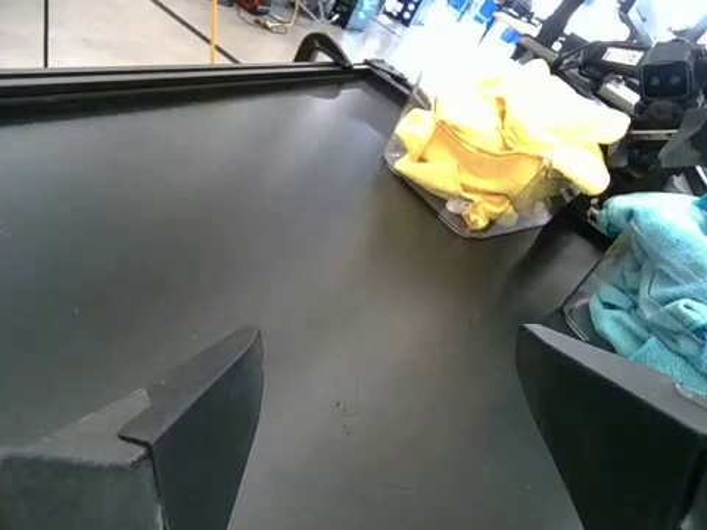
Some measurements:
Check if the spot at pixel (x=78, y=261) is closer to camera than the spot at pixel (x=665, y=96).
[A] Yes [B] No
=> A
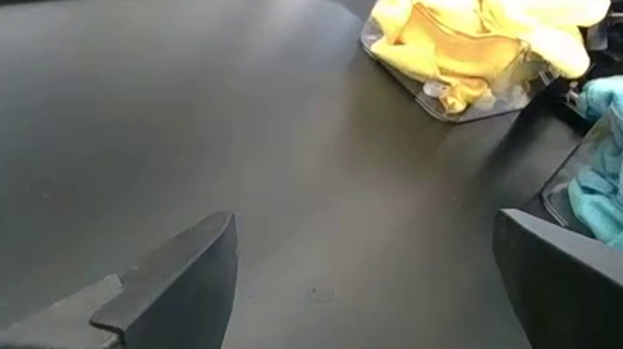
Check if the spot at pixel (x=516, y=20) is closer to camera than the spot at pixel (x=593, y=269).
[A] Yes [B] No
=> B
